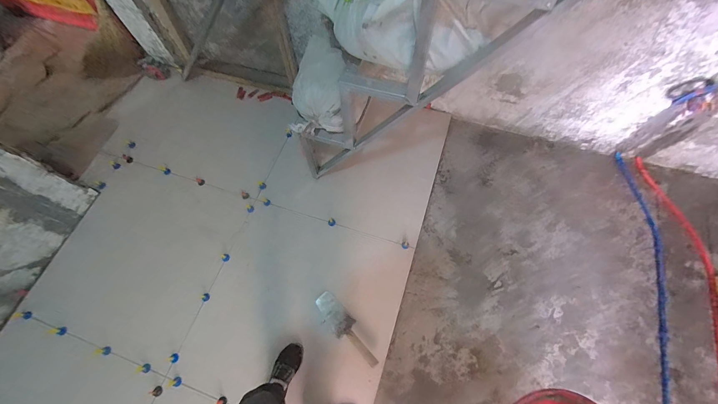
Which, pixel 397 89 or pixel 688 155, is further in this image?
pixel 688 155

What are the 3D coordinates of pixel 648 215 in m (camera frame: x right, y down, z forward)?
(1.263, 0.061, 1.349)

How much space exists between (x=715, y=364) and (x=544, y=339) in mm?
575

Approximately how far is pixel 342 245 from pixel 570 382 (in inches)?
39.21

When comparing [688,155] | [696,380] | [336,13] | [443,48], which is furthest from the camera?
[688,155]

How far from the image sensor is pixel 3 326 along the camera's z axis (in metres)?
1.134

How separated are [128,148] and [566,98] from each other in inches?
79.54

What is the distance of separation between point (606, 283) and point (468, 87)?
3.252 ft

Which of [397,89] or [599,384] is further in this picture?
[599,384]

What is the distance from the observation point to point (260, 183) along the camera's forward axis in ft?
4.735

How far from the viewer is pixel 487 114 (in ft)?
4.862

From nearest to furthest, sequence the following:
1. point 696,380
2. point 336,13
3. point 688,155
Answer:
1. point 336,13
2. point 696,380
3. point 688,155

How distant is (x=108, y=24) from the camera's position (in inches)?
60.87

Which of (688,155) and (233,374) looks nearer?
(233,374)

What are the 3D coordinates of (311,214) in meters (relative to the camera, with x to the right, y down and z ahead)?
(-0.216, 0.058, 1.398)

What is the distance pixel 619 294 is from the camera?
1224mm

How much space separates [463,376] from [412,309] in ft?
0.966

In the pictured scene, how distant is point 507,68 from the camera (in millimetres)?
1229

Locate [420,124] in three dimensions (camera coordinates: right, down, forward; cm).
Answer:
(30.4, -38.0, 151.7)

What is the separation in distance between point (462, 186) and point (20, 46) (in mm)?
2247

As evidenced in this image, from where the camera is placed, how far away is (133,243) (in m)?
1.372

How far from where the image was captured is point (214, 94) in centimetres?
166.4

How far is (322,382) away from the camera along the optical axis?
1.137 meters
